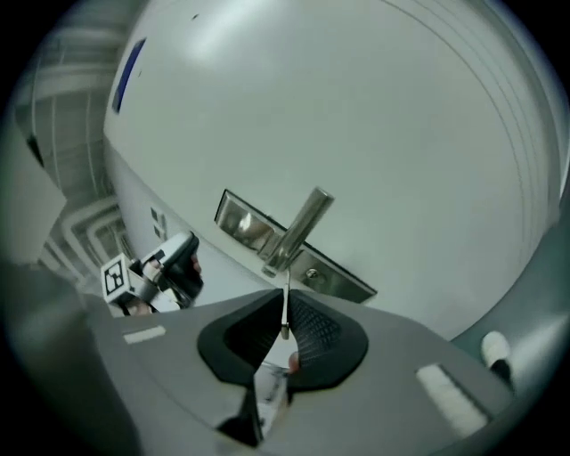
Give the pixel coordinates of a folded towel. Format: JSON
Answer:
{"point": null}
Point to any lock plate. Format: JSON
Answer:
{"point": [245, 223]}
